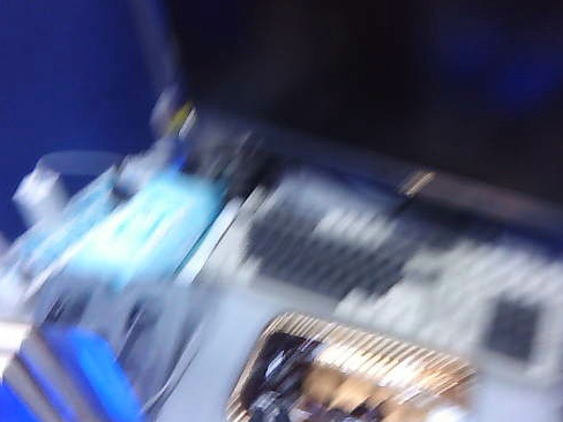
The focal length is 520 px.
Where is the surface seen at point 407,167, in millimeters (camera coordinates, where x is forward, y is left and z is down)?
(549, -134, -46)

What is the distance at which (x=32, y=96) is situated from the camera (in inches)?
28.66

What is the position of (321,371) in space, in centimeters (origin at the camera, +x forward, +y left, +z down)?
(57.3, -4.4, 17.6)

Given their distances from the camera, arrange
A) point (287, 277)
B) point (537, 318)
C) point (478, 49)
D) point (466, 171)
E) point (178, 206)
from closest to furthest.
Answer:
1. point (478, 49)
2. point (466, 171)
3. point (537, 318)
4. point (287, 277)
5. point (178, 206)

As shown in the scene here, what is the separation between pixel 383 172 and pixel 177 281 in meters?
0.285

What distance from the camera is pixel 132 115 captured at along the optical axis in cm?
88.2

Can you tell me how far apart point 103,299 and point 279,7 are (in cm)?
39.9

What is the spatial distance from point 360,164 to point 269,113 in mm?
122

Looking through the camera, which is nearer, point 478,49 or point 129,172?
point 478,49

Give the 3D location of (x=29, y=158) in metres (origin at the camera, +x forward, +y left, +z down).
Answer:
(0.761, 0.350, -0.073)

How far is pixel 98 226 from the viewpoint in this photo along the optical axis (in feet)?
2.368

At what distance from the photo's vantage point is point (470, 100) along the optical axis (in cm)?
45.9

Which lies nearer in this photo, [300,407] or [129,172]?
[300,407]

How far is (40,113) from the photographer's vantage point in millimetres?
748

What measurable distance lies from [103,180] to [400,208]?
43.9cm

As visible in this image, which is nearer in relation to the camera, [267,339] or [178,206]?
[267,339]

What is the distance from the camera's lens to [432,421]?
51.8cm

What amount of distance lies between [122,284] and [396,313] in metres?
0.335

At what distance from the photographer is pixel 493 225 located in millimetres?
671

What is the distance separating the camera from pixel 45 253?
2.359 feet

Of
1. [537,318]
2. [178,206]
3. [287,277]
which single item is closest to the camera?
[537,318]

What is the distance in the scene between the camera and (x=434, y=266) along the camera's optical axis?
625 mm

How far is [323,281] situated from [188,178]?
0.940 feet
